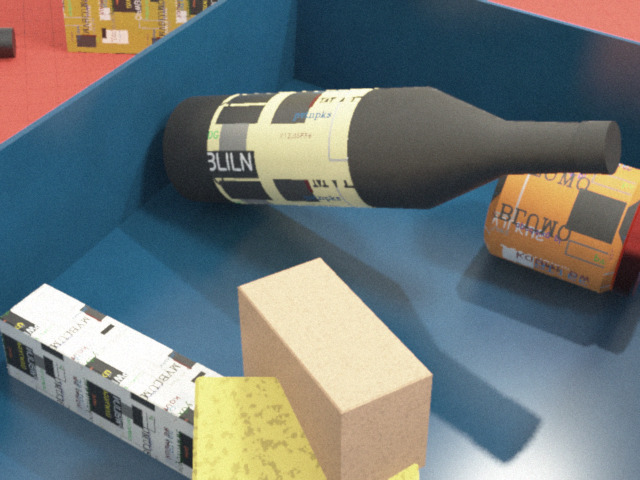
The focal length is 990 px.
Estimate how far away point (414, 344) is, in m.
0.626
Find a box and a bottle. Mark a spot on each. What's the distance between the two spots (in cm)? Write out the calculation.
Box: at (337, 372), depth: about 43.6 cm
Bottle: at (365, 148), depth: about 59.8 cm
Difference in the image plane: about 11.5 cm
Depth difference = 59.8 - 43.6 = 16.2 cm
Straight-line distance = sqrt(difference in the image plane^2 + depth difference^2) = sqrt(11.5^2 + 16.2^2) = 19.9 cm
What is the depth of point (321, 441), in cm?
44.8
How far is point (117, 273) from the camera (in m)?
0.661
